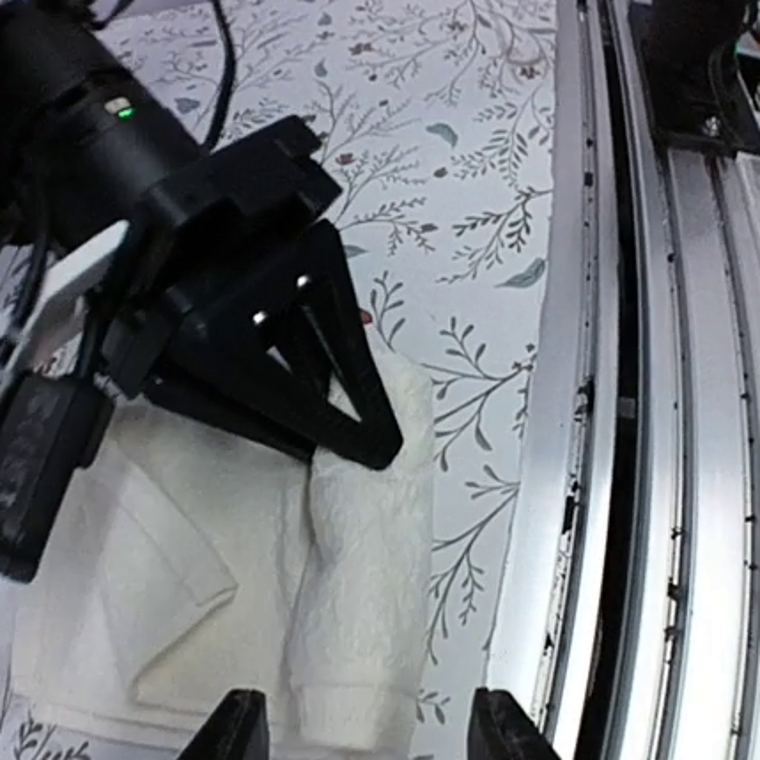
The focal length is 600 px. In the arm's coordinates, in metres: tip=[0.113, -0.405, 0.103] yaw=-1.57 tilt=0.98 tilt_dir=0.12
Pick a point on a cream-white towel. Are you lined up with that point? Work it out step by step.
Cream-white towel: at (213, 566)
Where the gripper would land if lowered straight down: (422, 720)
Error right in the image ≈ -0.072 m
Error up in the image ≈ 0.052 m
Image right, in the arm's axes = (cos(yaw), sin(yaw)) = (cos(-1.57), sin(-1.57)) = (0.001, -1.000)
Image up, in the arm's axes = (-sin(yaw), cos(yaw)) = (1.000, 0.001)
Move = error right × image right + error up × image up = -0.072 × (0.001, -1.000) + 0.052 × (1.000, 0.001) = (0.052, 0.072) m
Goal = tip + move = (0.113, -0.405) + (0.052, 0.072) = (0.165, -0.333) m
Length of the move = √(0.052² + 0.072²) = 0.089 m
Lined up (within 0.02 m)? 0.089 ≥ 0.02, so no
